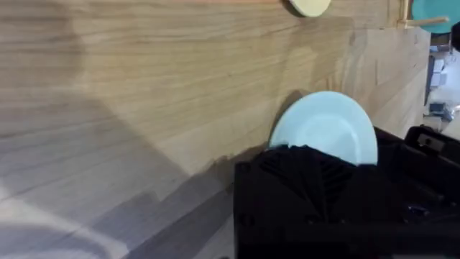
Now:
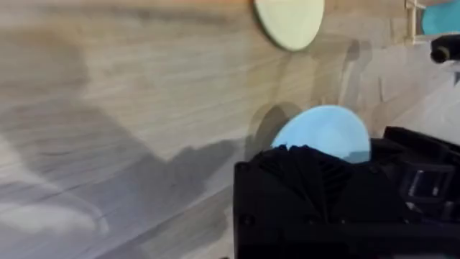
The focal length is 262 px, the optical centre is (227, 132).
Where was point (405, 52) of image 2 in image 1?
[396, 36]
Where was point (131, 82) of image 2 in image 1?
[118, 32]
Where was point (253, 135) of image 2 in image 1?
[262, 116]
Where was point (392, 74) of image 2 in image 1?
[385, 58]
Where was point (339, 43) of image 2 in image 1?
[346, 17]
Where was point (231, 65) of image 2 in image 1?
[243, 25]
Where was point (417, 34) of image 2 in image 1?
[408, 18]
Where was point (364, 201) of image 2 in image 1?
on the gripper
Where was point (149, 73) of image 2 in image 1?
[143, 22]
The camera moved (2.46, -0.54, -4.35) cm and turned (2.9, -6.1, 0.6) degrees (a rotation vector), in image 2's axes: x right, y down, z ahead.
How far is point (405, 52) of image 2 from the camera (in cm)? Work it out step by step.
Match in image 1: (396, 36)
Lens distortion: small
Without the rotation = (396, 36) rotated by (-2.9, 6.1, -0.6) degrees = (434, 42)
Disparity in x = 434 − 405 = 29 px
Pixels from centre = 434 − 227 = 207 px
Depth = (focal length × move right − pixels from centre × move ahead) / disparity = (262 × 2.46 − 207 × (-4.35)) / 29 = (644.52 − (-900.45)) / 29 = 1544.97 / 29 = 53.3 cm
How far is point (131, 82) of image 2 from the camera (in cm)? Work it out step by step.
Match in image 1: (118, 32)
Lens distortion: small
Without the rotation = (118, 32) rotated by (-2.9, 6.1, -0.6) degrees = (150, 51)
Disparity in y = 51 − 82 = -31 px
Pixels from centre = 51 − 132 = -81 px
Depth = (focal length × move down − pixels from centre × move ahead) / disparity = (262 × (-0.54) − (-81) × (-4.35)) / (-31) = (-141.48 − 352.35) / (-31) = -493.83 / (-31) = 15.9 cm
